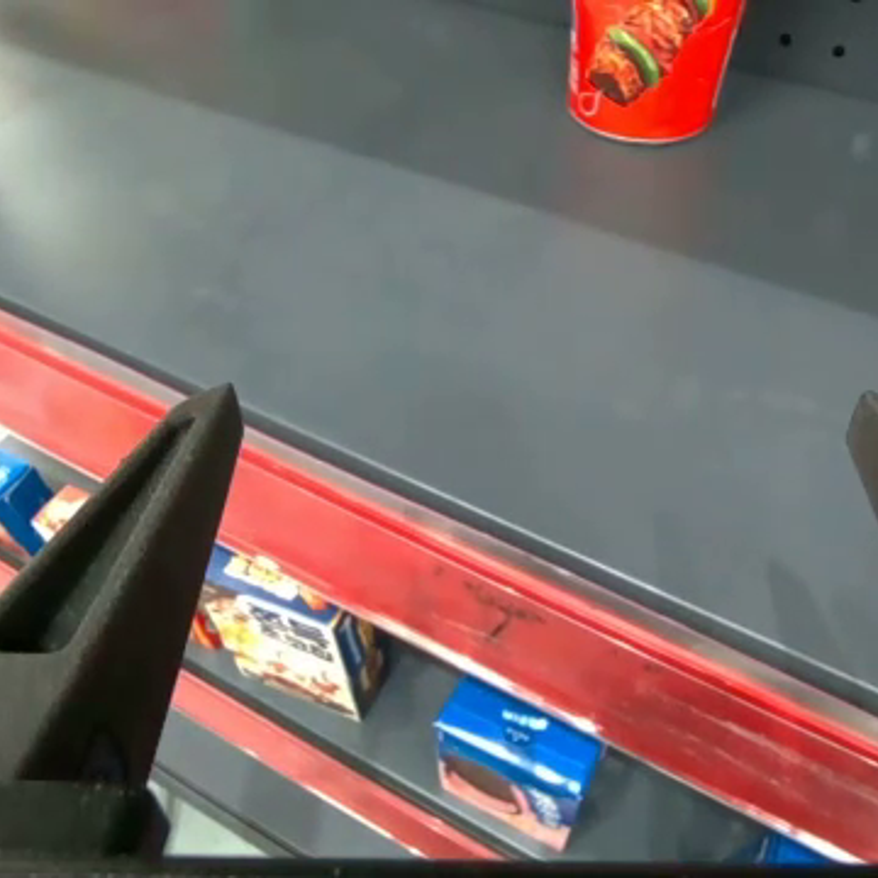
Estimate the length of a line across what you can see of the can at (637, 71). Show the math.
Real size ≈ 6.2 cm
Edge pixels: (569, 71), (723, 71)
Size in pixels = 723 − 569 = 154 px
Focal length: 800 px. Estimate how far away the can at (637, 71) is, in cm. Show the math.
Distance from the camera = focal length × real size / size in pixels = 800 × 6.2 / 154 = 32.2 cm
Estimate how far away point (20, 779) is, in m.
0.064
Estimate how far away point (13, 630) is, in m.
0.078
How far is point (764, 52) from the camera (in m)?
0.372
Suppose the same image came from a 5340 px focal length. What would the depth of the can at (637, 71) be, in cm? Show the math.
Distance from the camera = focal length × real size / size in pixels = 5340 × 6.2 / 154 = 215.0 cm
